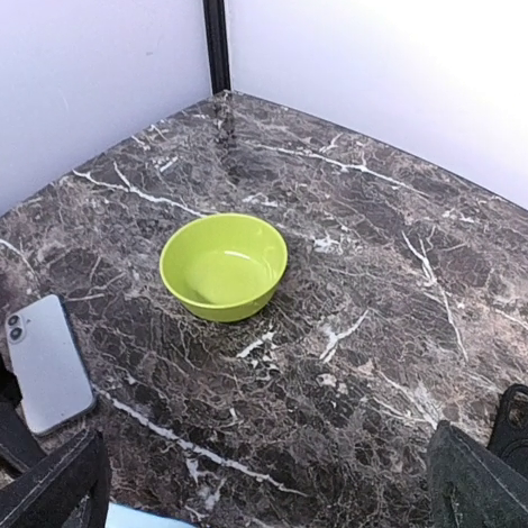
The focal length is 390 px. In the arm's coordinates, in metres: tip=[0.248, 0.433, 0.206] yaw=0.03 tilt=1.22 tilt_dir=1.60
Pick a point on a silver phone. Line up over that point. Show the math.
Silver phone: at (48, 362)
Where the gripper would land: (272, 520)
Gap right in the image ≈ -0.208 m
Gap up in the image ≈ 0.119 m
Image right, in the arm's axes = (cos(yaw), sin(yaw)) = (cos(0.03), sin(0.03)) = (1.000, 0.030)
Image up, in the arm's axes = (-sin(yaw), cos(yaw)) = (-0.030, 1.000)
Move = gap right · image right + gap up · image up = -0.208 · (1.000, 0.030) + 0.119 · (-0.030, 1.000) = (-0.212, 0.113) m
Goal = tip + move = (0.248, 0.433) + (-0.212, 0.113) = (0.036, 0.546) m
Length of the move = √((-0.212)² + 0.113²) = 0.240 m
Lined up already (within 0.02 m)? 0.240 ≥ 0.02, so no
